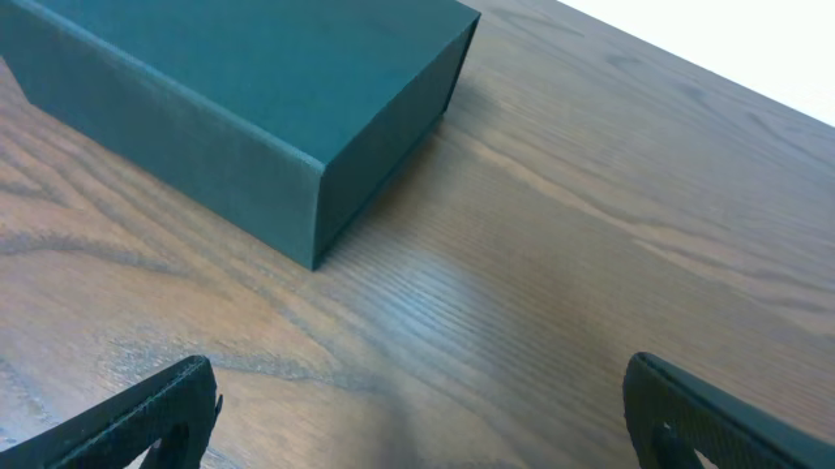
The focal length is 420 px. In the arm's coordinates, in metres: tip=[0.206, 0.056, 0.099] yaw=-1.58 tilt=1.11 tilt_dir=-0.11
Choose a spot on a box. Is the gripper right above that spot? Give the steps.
Box: pixel (270, 99)
Going straight down, the gripper lands: below the picture
Error right in the picture: about -0.058 m
Error up in the picture: about 0.123 m
Picture right, in the arm's axes = (cos(yaw), sin(yaw)) = (cos(-1.58), sin(-1.58)) = (-0.009, -1.000)
Picture up, in the arm's axes = (-sin(yaw), cos(yaw)) = (1.000, -0.009)
Move = error right * picture right + error up * picture up = -0.058 * (-0.009, -1.000) + 0.123 * (1.000, -0.009) = (0.124, 0.057) m
Goal = tip + move = (0.206, 0.056) + (0.124, 0.057) = (0.330, 0.113) m
Distance to move = sqrt(0.124^2 + 0.057^2) = 0.136 m
Lined up (within 0.02 m)? 0.136 >= 0.02, so no
